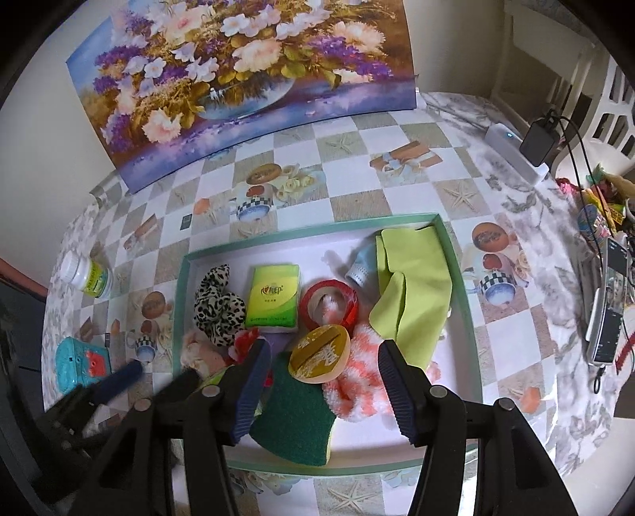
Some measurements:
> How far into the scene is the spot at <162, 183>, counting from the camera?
37.1 cm.
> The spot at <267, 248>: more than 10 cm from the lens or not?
Yep.
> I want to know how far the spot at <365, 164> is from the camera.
29.2 cm.
